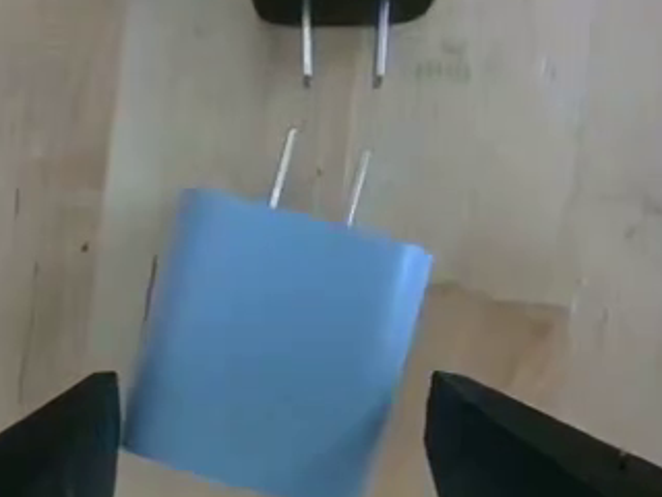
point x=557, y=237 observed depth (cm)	13.1
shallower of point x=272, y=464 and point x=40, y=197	point x=272, y=464
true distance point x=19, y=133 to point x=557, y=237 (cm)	10.5
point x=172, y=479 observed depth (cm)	12.3
